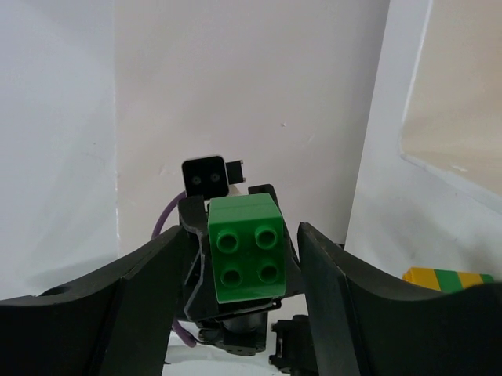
Give your best guess for how wide the green lego at (x=245, y=223) is. (in centimeters) Digits only.
3.1

the green brick at (x=449, y=280) or the green lego at (x=245, y=223) nearer to camera
green lego

The green lego at (x=245, y=223) — how long is it (centimeters)? Digits only.
5.0

